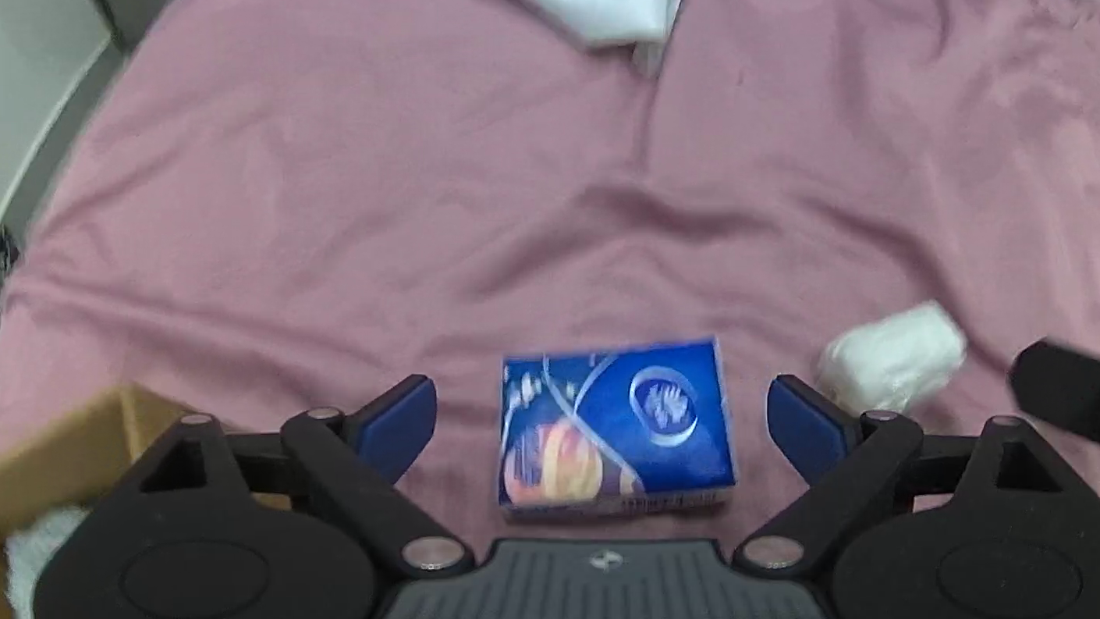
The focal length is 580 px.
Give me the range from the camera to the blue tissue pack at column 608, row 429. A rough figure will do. Approximately 0.17 m.
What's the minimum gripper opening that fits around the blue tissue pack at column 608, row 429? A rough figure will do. The blue tissue pack at column 608, row 429: about 0.07 m.
